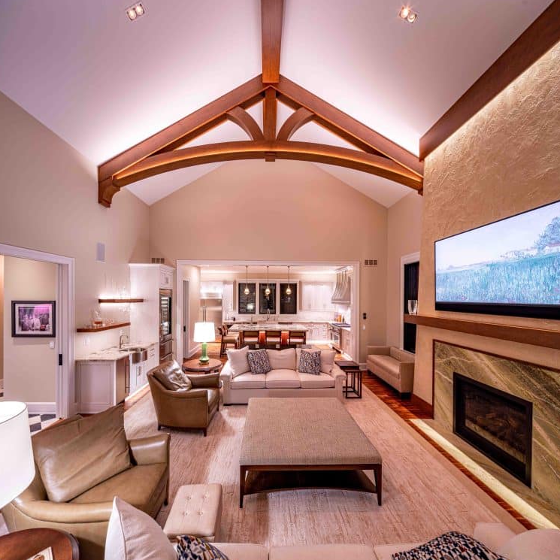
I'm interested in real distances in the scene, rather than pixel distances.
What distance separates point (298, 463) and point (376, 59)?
14.2 ft

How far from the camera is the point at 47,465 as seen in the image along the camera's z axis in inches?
75.2

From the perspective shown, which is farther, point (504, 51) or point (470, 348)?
point (470, 348)

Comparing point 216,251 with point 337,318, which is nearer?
point 216,251

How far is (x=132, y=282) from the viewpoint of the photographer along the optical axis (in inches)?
244

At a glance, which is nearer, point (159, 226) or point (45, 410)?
point (45, 410)

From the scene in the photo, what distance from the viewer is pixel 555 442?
2.42 meters

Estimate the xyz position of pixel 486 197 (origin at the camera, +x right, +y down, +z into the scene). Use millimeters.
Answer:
(2160, -862, 3185)

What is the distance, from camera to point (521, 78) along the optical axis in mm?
2758

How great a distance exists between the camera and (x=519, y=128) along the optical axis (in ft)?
9.11

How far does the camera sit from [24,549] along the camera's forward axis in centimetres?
136

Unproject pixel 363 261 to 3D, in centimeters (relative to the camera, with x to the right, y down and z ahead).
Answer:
(202, -45, 736)

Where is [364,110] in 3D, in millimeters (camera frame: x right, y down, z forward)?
(1213, -2444, 4406)

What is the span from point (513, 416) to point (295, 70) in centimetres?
494

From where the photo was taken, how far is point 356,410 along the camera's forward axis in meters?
4.73

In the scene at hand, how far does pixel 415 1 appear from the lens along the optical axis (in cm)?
279

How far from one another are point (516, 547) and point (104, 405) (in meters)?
4.86

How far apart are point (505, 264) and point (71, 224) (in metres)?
5.32

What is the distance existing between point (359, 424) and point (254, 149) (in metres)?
4.36

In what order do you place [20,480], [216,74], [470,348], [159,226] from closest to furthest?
[20,480] < [470,348] < [216,74] < [159,226]

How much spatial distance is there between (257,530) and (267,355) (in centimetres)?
296

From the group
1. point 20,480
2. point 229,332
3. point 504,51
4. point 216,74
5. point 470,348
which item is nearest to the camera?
point 20,480

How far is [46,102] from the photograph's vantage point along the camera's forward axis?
11.5ft
